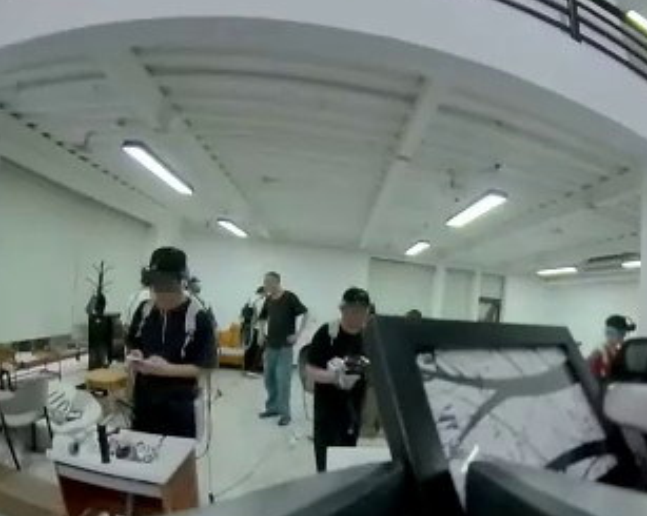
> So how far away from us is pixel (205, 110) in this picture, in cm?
about 251.6 cm
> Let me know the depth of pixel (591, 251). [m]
about 3.636 m
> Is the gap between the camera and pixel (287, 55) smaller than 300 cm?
yes
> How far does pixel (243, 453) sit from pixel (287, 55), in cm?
about 316.5 cm
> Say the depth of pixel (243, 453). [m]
about 2.750 m
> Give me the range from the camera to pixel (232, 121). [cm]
about 264.6 cm
